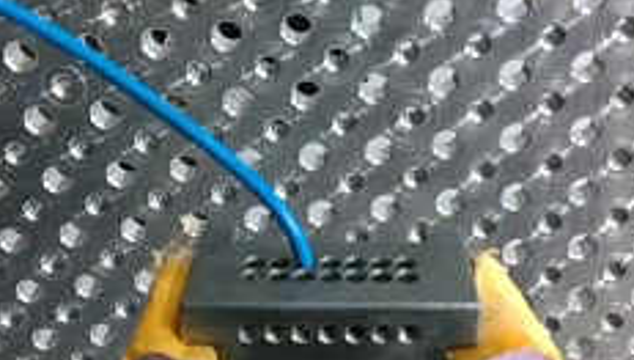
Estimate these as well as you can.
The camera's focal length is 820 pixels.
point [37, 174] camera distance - 25.7 cm.
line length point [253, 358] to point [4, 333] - 18.9 cm.
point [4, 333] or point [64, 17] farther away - Point [4, 333].
